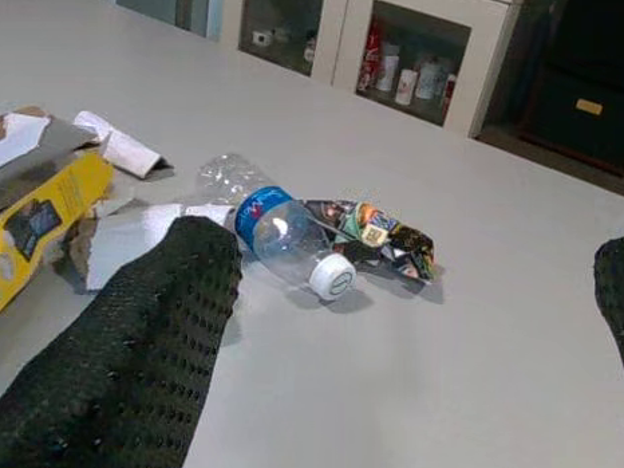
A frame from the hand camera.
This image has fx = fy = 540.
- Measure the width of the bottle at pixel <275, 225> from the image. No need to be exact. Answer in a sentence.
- The bottle at pixel <275, 225> has a width of 0.04 m.
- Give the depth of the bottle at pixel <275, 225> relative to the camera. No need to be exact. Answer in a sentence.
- The depth of the bottle at pixel <275, 225> is 0.36 m.
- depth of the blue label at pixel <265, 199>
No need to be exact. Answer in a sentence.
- The camera depth at the blue label at pixel <265, 199> is 0.37 m.
